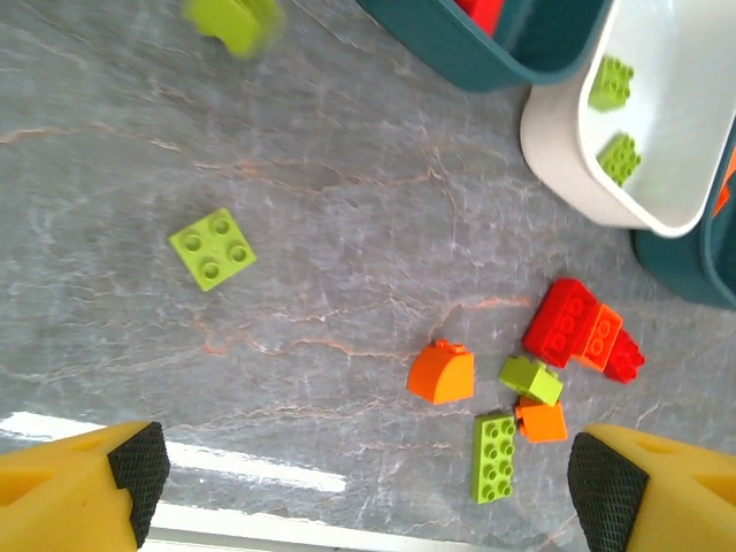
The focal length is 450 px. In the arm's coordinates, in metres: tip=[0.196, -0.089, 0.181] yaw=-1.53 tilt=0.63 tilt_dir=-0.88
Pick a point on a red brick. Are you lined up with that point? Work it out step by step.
Red brick: at (561, 322)
Spot straight below the gripper: (211, 320)
Error right in the picture ≈ 0.253 m
Error up in the picture ≈ -0.025 m
Picture right, in the arm's axes = (cos(yaw), sin(yaw)) = (cos(-1.53), sin(-1.53)) = (0.041, -0.999)
Picture up, in the arm's axes = (-sin(yaw), cos(yaw)) = (0.999, 0.041)
Move = error right × picture right + error up × picture up = 0.253 × (0.041, -0.999) + (-0.025) × (0.999, 0.041) = (-0.015, -0.254) m
Goal = tip + move = (0.196, -0.089) + (-0.015, -0.254) = (0.181, -0.343) m
Distance to move = √((-0.015)² + (-0.254)²) = 0.254 m
Lined up (within 0.02 m)? 0.254 ≥ 0.02, so no
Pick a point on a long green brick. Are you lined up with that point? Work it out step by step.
Long green brick: at (492, 457)
Spot straight below the gripper: (211, 320)
Error right in the picture ≈ 0.193 m
Error up in the picture ≈ -0.123 m
Picture right, in the arm's axes = (cos(yaw), sin(yaw)) = (cos(-1.53), sin(-1.53)) = (0.041, -0.999)
Picture up, in the arm's axes = (-sin(yaw), cos(yaw)) = (0.999, 0.041)
Move = error right × picture right + error up × picture up = 0.193 × (0.041, -0.999) + (-0.123) × (0.999, 0.041) = (-0.115, -0.198) m
Goal = tip + move = (0.196, -0.089) + (-0.115, -0.198) = (0.081, -0.287) m
Distance to move = √((-0.115)² + (-0.198)²) = 0.229 m
Lined up (within 0.02 m)? 0.229 ≥ 0.02, so no
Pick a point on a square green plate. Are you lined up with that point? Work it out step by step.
Square green plate: at (213, 246)
Spot straight below the gripper: (211, 320)
Error right in the picture ≈ -0.001 m
Error up in the picture ≈ 0.040 m
Picture right, in the arm's axes = (cos(yaw), sin(yaw)) = (cos(-1.53), sin(-1.53)) = (0.041, -0.999)
Picture up, in the arm's axes = (-sin(yaw), cos(yaw)) = (0.999, 0.041)
Move = error right × picture right + error up × picture up = -0.001 × (0.041, -0.999) + 0.040 × (0.999, 0.041) = (0.040, 0.003) m
Goal = tip + move = (0.196, -0.089) + (0.040, 0.003) = (0.236, -0.086) m
Distance to move = √(0.040² + 0.003²) = 0.040 m
Lined up (within 0.02 m)? 0.040 ≥ 0.02, so no
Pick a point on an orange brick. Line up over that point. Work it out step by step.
Orange brick: at (595, 336)
Spot straight below the gripper: (211, 320)
Error right in the picture ≈ 0.295 m
Error up in the picture ≈ -0.041 m
Picture right, in the arm's axes = (cos(yaw), sin(yaw)) = (cos(-1.53), sin(-1.53)) = (0.041, -0.999)
Picture up, in the arm's axes = (-sin(yaw), cos(yaw)) = (0.999, 0.041)
Move = error right × picture right + error up × picture up = 0.295 × (0.041, -0.999) + (-0.041) × (0.999, 0.041) = (-0.029, -0.296) m
Goal = tip + move = (0.196, -0.089) + (-0.029, -0.296) = (0.167, -0.385) m
Distance to move = √((-0.029)² + (-0.296)²) = 0.297 m
Lined up to begin with (within 0.02 m)? 0.297 ≥ 0.02, so no
